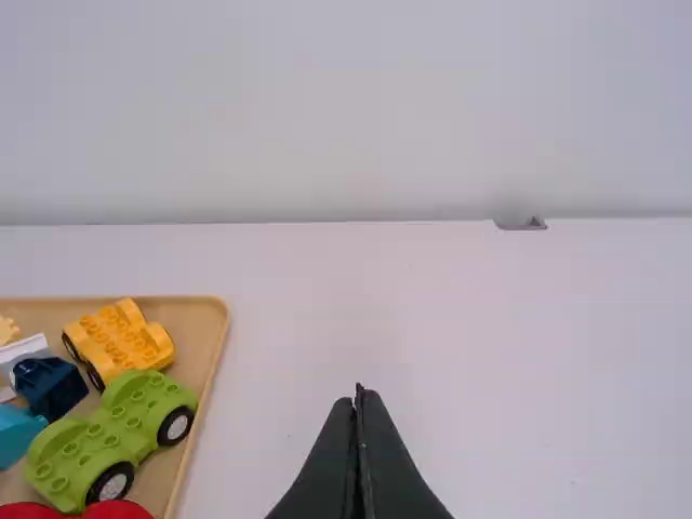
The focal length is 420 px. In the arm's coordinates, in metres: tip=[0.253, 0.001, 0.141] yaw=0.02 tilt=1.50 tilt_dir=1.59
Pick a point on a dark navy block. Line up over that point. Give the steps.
Dark navy block: at (49, 387)
Spot straight below the gripper: below the picture
Gap right in the picture ≈ -0.212 m
Gap up in the picture ≈ 0.141 m
Picture right, in the arm's axes = (cos(yaw), sin(yaw)) = (cos(0.02), sin(0.02)) = (1.000, 0.020)
Picture up, in the arm's axes = (-sin(yaw), cos(yaw)) = (-0.020, 1.000)
Move = gap right × picture right + gap up × picture up = -0.212 × (1.000, 0.020) + 0.141 × (-0.020, 1.000) = (-0.215, 0.137) m
New position = tip + move = (0.253, 0.001) + (-0.215, 0.137) = (0.038, 0.138) m
Length of the move = √((-0.215)² + 0.137²) = 0.255 m
Already lined up (within 0.02 m)? 0.255 ≥ 0.02, so no
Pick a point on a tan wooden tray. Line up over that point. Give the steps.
Tan wooden tray: at (197, 325)
Spot straight below the gripper: below the picture
Gap right in the picture ≈ -0.146 m
Gap up in the picture ≈ 0.241 m
Picture right, in the arm's axes = (cos(yaw), sin(yaw)) = (cos(0.02), sin(0.02)) = (1.000, 0.020)
Picture up, in the arm's axes = (-sin(yaw), cos(yaw)) = (-0.020, 1.000)
Move = gap right × picture right + gap up × picture up = -0.146 × (1.000, 0.020) + 0.241 × (-0.020, 1.000) = (-0.151, 0.238) m
New position = tip + move = (0.253, 0.001) + (-0.151, 0.238) = (0.102, 0.239) m
Length of the move = √((-0.151)² + 0.238²) = 0.282 m
Already lined up (within 0.02 m)? 0.282 ≥ 0.02, so no
